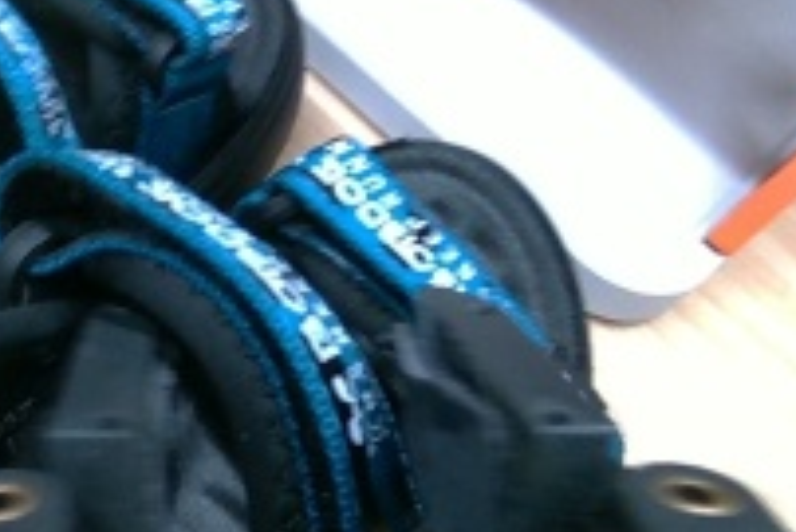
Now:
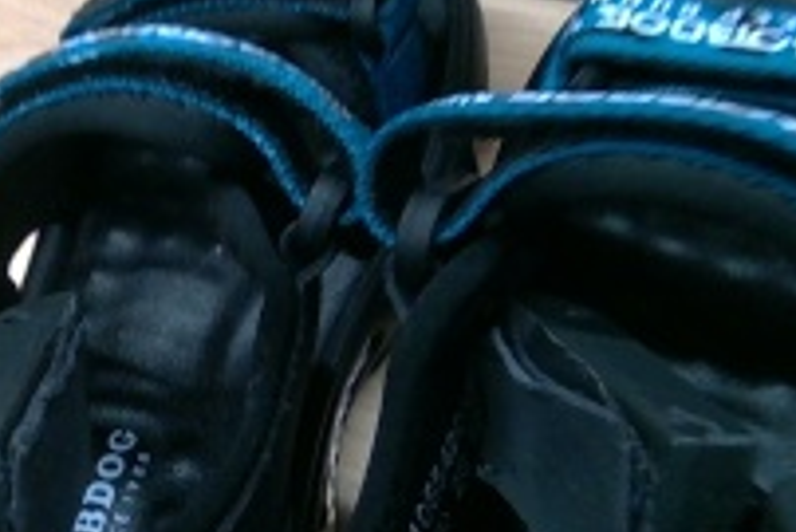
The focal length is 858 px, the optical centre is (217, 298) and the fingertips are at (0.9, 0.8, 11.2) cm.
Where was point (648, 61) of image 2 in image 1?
[325, 220]
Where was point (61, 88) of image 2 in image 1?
out of view
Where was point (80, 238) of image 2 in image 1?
out of view
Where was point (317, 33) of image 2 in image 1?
[116, 48]
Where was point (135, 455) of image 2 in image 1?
out of view
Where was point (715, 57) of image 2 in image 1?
[374, 247]
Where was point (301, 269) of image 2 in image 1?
out of view
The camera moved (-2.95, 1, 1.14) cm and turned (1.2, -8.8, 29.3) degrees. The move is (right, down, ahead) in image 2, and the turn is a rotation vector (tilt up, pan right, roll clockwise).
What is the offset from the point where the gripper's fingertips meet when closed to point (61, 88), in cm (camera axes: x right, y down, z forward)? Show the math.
In image 1: out of view, so can't triangulate
Estimated depth ≈ 10.2 cm
Right of the camera = (x - centre x) × depth / focal length = (61 - 217) × 10.2 / 858 = -1.9 cm
Down from the camera = (y - centre y) × depth / focal length = (88 - 298) × 10.2 / 858 = -2.5 cm
Offset = (right, down, depth) - fingertips = (-1.9, -2.5, 10.2) - (0.9, 0.8, 11.2) = (-2.8, -3.3, -1.0) cm
Between the fingers? no
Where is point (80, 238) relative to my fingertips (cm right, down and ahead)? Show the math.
In image 1: out of view, so can't triangulate
Estimated depth ≈ 13.7 cm
Right of the camera = (x - centre x) × depth / focal length = (80 - 217) × 13.7 / 858 = -2.2 cm
Down from the camera = (y - centre y) × depth / focal length = (238 - 298) × 13.7 / 858 = -1.0 cm
Offset = (right, down, depth) - fingertips = (-2.2, -1.0, 13.7) - (0.9, 0.8, 11.2) = (-3.1, -1.8, 2.5) cm
Between the fingers? no
